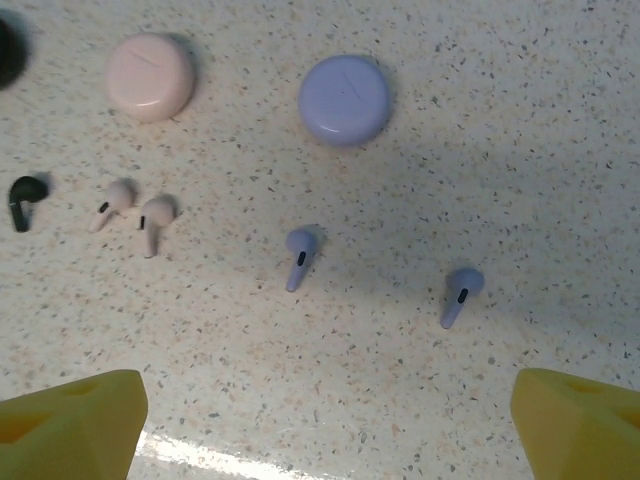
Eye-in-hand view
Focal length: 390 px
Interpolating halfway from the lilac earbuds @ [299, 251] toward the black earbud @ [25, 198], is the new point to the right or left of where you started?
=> left
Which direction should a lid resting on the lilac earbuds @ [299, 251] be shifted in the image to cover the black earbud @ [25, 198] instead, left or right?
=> left
